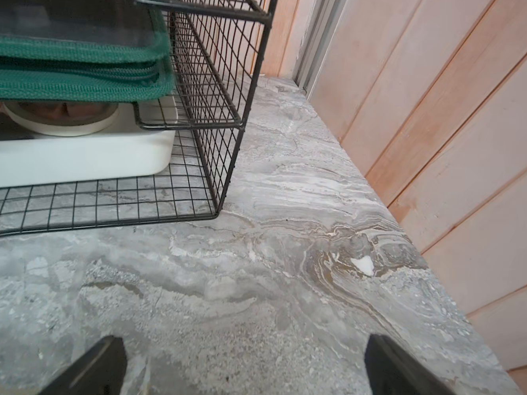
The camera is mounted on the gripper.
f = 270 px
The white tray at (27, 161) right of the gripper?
no

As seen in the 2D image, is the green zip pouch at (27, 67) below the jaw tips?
no

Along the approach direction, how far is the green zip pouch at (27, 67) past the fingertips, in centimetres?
8.7 cm

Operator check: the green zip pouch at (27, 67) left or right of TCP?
left

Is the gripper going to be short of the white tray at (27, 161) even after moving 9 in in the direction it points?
no

